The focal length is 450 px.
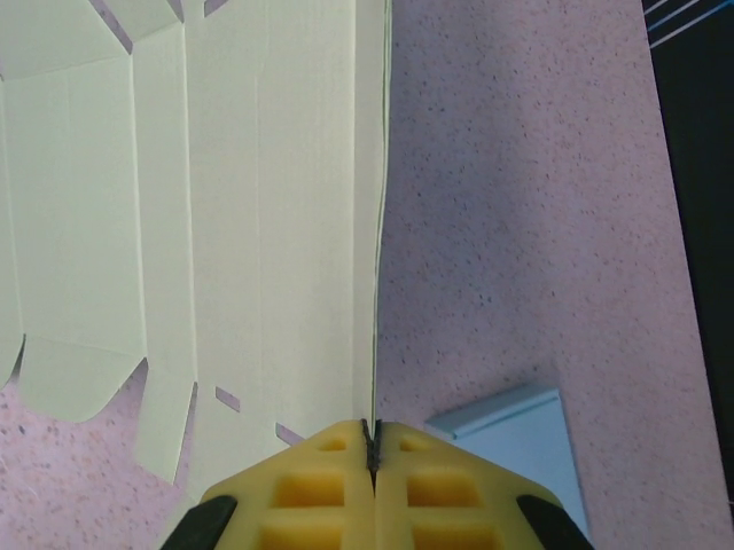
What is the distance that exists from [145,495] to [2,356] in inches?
4.88

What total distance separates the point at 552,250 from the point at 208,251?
337 mm

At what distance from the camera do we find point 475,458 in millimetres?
73

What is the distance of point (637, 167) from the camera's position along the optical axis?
461 millimetres

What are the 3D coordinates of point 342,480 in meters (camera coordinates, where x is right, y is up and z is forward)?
(-0.004, -0.031, 0.068)

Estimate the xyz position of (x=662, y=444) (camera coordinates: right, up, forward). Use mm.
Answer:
(298, -167, 451)

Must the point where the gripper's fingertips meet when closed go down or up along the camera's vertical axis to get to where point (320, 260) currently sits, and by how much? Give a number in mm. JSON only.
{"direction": "up", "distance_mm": 40}

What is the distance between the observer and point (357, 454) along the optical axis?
75 mm

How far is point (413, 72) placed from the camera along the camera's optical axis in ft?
1.249

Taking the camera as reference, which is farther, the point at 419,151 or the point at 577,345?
the point at 577,345

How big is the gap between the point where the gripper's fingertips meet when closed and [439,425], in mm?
272

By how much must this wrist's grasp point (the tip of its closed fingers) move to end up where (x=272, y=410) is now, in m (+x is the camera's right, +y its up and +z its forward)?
(-0.035, -0.011, 0.061)

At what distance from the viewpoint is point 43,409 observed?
23.0cm

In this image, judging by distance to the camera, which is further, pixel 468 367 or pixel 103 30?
pixel 468 367

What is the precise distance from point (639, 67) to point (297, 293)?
0.506 metres

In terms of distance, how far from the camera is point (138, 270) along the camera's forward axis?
211 mm

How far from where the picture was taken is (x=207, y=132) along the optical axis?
0.564 ft

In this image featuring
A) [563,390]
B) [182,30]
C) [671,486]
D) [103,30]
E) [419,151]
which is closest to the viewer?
[182,30]

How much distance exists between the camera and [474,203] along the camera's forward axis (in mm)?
393

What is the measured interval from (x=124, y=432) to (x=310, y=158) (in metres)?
0.255

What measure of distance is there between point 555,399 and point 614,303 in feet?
0.466

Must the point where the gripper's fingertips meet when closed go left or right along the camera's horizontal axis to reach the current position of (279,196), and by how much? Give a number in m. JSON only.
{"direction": "left", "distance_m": 0.030}

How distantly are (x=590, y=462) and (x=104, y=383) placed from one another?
411 mm

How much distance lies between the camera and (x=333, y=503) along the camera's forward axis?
0.231 ft

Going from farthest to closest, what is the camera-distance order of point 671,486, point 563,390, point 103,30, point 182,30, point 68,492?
point 671,486, point 563,390, point 68,492, point 103,30, point 182,30

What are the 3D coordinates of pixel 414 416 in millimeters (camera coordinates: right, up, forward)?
(37, -111, 363)

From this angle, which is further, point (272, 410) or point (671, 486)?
point (671, 486)
